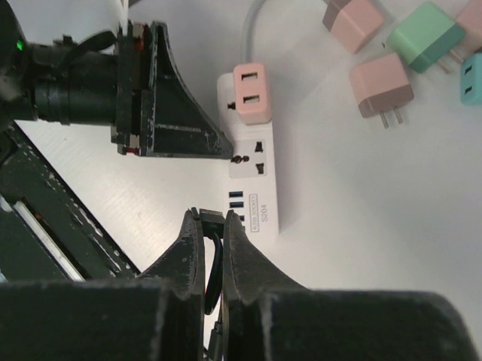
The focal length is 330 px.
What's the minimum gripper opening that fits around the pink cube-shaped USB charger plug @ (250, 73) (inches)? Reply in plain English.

A grasp on the pink cube-shaped USB charger plug @ (250, 73) requires a jaw opening of about 1.1 inches.

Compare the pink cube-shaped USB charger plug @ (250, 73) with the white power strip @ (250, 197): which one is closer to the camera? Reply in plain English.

Looking at the pink cube-shaped USB charger plug @ (250, 73) and the white power strip @ (250, 197), the camera sits closer to the pink cube-shaped USB charger plug.

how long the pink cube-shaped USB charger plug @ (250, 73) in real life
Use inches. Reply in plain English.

The overall length of the pink cube-shaped USB charger plug @ (250, 73) works out to 1.9 inches.

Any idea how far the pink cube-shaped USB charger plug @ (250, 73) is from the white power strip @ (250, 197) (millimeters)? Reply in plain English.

A string stretched from the pink cube-shaped USB charger plug @ (250, 73) to the white power strip @ (250, 197) would measure 108 millimeters.

